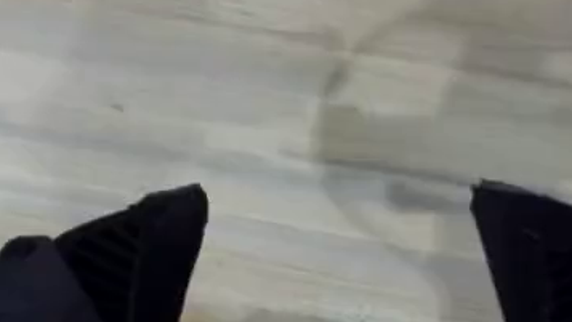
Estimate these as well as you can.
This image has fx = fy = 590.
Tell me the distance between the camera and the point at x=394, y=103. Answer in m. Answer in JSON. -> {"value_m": 0.444}
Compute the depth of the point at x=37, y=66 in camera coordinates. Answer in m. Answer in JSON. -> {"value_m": 0.481}
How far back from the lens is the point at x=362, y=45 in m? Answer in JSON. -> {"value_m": 0.439}
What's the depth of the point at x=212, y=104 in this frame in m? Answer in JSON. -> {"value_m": 0.466}
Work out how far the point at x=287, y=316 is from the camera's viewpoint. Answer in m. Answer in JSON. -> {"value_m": 0.493}
